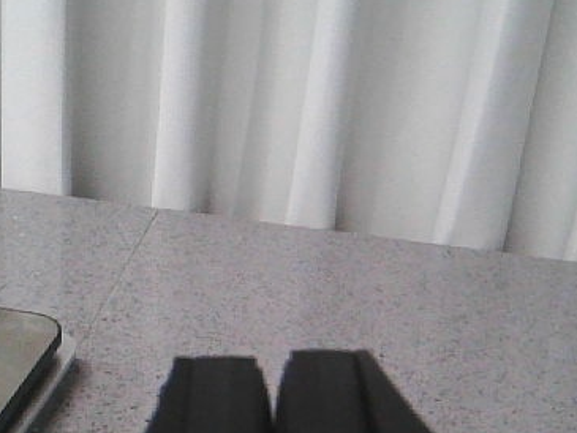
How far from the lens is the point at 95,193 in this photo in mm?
757

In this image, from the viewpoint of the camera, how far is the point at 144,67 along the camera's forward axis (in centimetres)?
71.3

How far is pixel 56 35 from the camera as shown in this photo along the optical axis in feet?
2.215

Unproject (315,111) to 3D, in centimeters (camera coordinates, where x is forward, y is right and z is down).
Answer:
(69.8, 2.4, -9.4)

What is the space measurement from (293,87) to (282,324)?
247mm

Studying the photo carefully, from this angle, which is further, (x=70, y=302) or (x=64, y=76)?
(x=64, y=76)

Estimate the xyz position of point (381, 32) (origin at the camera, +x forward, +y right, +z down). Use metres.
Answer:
(0.697, 0.083, -0.165)

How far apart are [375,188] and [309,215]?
7.1cm

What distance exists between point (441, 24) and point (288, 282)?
0.879 feet

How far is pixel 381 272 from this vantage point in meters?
0.662

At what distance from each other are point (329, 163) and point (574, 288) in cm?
23.6

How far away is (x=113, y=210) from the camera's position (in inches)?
28.02

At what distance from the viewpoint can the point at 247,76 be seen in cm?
71.3

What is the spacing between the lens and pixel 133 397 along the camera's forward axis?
1.513 ft

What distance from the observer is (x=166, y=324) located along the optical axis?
1.776 ft

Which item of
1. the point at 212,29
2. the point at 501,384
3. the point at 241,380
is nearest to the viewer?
the point at 241,380

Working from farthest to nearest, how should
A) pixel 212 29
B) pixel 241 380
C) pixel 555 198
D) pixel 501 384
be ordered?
pixel 555 198 → pixel 212 29 → pixel 501 384 → pixel 241 380

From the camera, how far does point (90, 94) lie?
28.34 inches

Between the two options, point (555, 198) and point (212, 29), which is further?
point (555, 198)

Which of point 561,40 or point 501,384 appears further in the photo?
point 561,40

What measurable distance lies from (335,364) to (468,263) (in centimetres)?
61.3

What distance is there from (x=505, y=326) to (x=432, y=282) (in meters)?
0.076

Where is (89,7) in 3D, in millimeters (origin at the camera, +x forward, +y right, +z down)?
(686, -178, -187)
